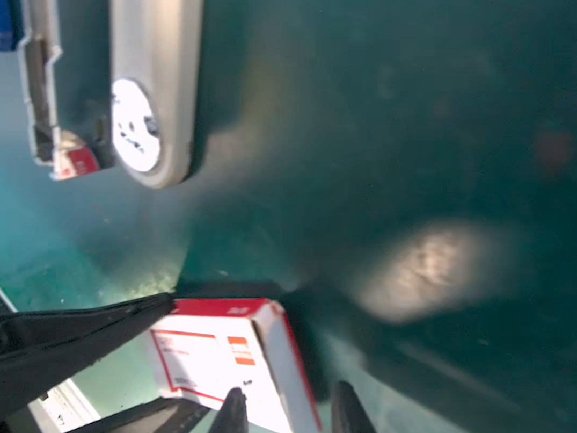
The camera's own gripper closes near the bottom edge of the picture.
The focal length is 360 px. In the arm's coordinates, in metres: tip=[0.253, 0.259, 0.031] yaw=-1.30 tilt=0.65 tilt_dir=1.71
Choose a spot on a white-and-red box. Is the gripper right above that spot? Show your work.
White-and-red box: pixel (220, 346)
Going straight down, the gripper lands at: (318, 355)
Error right in the picture ≈ -0.027 m
Error up in the picture ≈ -0.001 m
Picture right, in the arm's axes = (cos(yaw), sin(yaw)) = (cos(-1.30), sin(-1.30)) = (0.267, -0.964)
Picture up, in the arm's axes = (-sin(yaw), cos(yaw)) = (0.964, 0.267)
Move = error right * picture right + error up * picture up = -0.027 * (0.267, -0.964) + (-0.001) * (0.964, 0.267) = (-0.008, 0.026) m
New position = tip + move = (0.253, 0.259) + (-0.008, 0.026) = (0.245, 0.285) m
Length of the move = sqrt((-0.008)^2 + 0.026^2) = 0.027 m
Lined up (within 0.02 m)? 0.027 >= 0.02, so no
